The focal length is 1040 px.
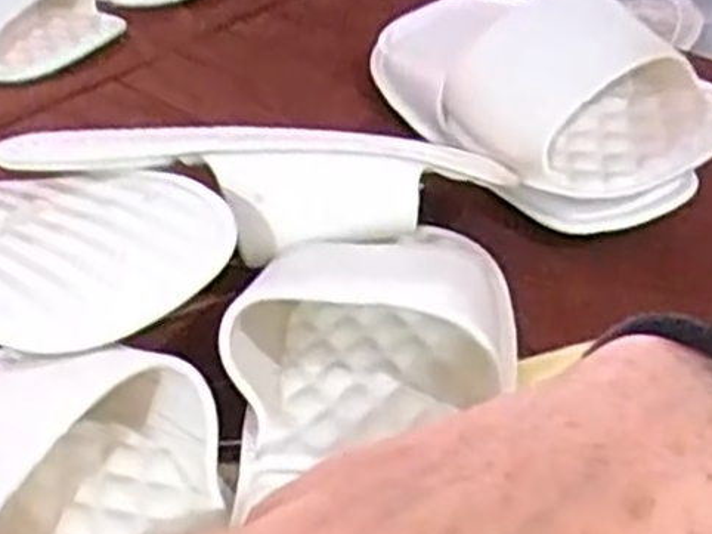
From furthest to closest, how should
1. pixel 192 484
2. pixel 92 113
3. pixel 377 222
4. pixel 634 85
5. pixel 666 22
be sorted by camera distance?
pixel 666 22 → pixel 92 113 → pixel 634 85 → pixel 377 222 → pixel 192 484

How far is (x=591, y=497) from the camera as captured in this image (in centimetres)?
18.2

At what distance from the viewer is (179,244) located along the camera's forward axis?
39.0 centimetres

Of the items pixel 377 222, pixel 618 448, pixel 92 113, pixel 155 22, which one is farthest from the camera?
pixel 155 22

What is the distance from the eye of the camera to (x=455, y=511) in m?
0.187

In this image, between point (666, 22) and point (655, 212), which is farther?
point (666, 22)

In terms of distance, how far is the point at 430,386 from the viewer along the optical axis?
382 mm

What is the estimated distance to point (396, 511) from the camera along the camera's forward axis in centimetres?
19.1

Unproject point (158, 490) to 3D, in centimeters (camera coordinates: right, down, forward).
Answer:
(-6.8, 7.7, 35.8)

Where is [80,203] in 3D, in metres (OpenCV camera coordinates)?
(-0.118, -0.027, 0.440)

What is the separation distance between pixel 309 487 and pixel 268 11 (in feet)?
1.845

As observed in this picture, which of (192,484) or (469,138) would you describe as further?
(469,138)

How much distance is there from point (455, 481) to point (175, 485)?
0.189m

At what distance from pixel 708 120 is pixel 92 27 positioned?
0.432m

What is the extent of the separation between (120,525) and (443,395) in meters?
0.120

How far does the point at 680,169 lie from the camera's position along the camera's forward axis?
444 millimetres

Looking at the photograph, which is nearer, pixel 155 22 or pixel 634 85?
pixel 634 85

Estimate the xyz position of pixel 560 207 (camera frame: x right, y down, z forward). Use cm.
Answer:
(8.9, -2.6, 45.7)

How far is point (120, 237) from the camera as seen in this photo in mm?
402

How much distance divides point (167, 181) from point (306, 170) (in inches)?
2.23

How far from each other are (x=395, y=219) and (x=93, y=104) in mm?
287

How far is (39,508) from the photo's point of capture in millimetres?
352

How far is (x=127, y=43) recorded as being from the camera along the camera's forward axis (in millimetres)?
708
